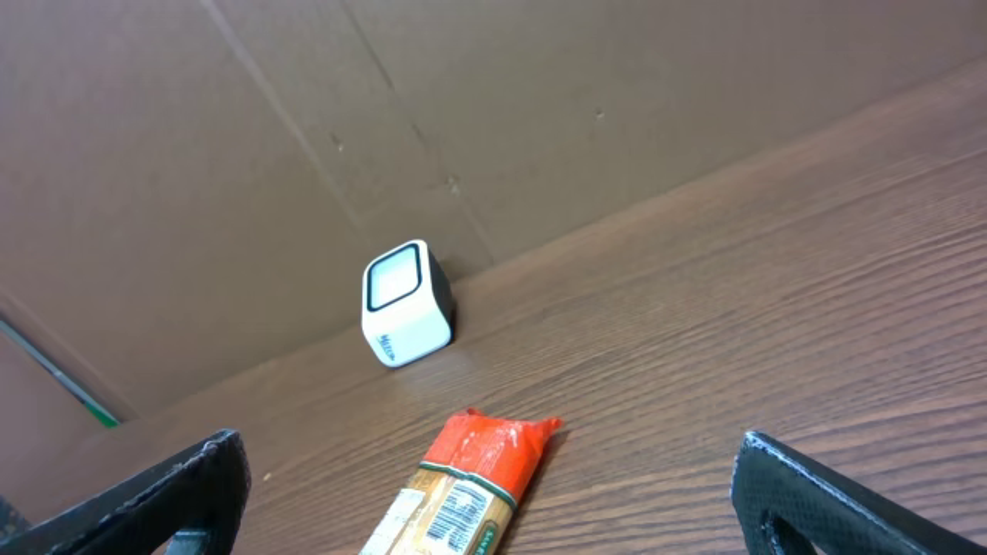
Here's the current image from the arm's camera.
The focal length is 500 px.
For the TCP to reach the orange-ended packet, what translation is needed in the TCP frame? Reply in plain English. Answer: Shift 2.2cm left, 17.8cm down and 14.1cm forward.
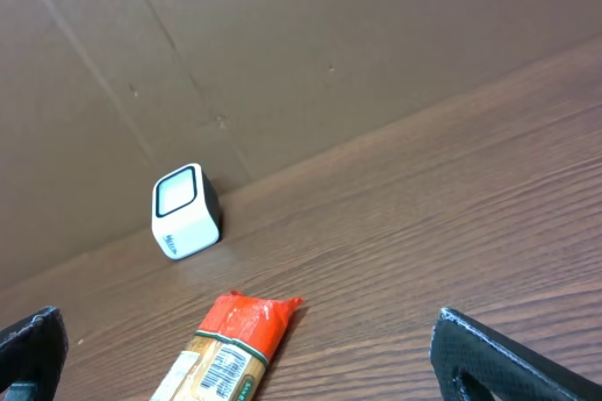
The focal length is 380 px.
For the TCP to reach the orange-ended packet, what translation is needed in the TCP frame? Reply in plain English. Answer: Shift 2.2cm left, 17.8cm down and 14.1cm forward.
